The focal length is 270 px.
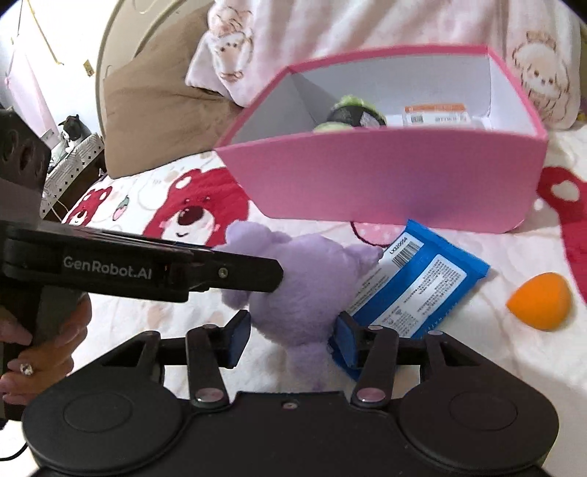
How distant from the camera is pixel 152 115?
1.662 ft

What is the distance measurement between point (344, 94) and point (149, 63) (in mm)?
477

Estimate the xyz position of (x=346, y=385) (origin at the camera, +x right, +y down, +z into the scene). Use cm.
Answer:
(3.6, 8.2, 15.8)

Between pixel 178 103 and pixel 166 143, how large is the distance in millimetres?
99

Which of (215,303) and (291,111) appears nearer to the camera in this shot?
(215,303)

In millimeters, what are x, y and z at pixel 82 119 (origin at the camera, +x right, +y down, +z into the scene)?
(-1160, -770, 1059)

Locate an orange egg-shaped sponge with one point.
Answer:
[539,305]

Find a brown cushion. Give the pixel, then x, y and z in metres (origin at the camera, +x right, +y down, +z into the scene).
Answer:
(158, 106), at (-0.289, -0.330, 0.487)

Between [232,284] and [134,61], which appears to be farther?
[134,61]

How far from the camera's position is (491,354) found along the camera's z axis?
13.8 centimetres

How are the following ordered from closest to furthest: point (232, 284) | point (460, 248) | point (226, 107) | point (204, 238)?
point (232, 284)
point (460, 248)
point (204, 238)
point (226, 107)

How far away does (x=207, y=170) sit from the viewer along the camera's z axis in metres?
0.451

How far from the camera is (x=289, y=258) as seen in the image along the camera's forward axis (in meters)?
0.128

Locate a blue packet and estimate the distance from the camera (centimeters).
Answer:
(415,290), 17.9 centimeters

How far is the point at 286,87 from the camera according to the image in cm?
32.7

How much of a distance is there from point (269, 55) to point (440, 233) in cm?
34.9

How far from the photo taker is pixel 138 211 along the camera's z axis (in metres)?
0.481

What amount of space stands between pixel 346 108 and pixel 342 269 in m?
0.201

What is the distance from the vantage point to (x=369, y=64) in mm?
278

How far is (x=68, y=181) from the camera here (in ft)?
3.303
